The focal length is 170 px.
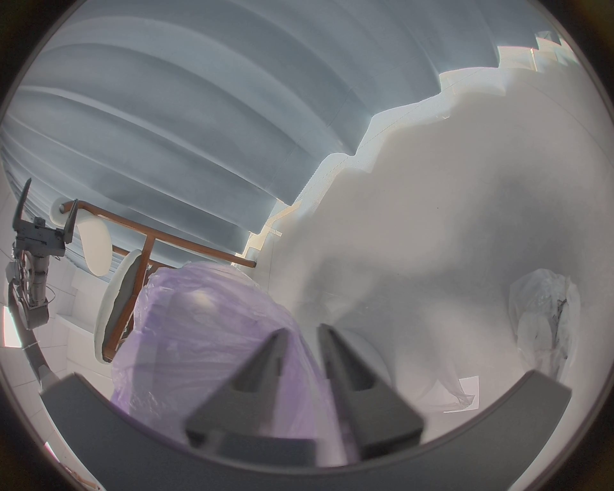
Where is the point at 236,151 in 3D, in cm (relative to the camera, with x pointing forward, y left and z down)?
(34.4, 16.6, -22.6)

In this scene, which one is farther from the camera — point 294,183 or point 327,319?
point 294,183

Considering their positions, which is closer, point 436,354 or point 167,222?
point 436,354

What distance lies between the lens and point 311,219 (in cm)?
43.4

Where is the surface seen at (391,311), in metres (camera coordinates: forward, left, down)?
(0.200, -0.114, 0.088)

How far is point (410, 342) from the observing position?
0.164 meters

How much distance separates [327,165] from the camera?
43.7 centimetres

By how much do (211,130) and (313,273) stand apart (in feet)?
1.307

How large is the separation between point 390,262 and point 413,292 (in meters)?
0.055

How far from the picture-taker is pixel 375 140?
0.339 metres

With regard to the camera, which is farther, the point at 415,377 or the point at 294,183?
the point at 294,183

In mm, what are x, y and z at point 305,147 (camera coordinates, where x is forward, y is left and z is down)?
(396, 4, -260)

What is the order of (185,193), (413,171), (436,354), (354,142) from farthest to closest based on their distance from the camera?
(185,193), (354,142), (413,171), (436,354)

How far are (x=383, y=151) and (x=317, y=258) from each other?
275 mm

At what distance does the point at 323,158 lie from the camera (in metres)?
0.427

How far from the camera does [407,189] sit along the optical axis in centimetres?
23.9

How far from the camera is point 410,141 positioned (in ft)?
0.844

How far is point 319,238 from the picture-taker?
0.379 m

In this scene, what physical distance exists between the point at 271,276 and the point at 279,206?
9.97 inches

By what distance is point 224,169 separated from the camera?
18.12 inches

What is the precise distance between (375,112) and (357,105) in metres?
0.057

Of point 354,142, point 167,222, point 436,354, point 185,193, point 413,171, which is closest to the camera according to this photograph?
point 436,354

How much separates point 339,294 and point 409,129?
0.360 meters
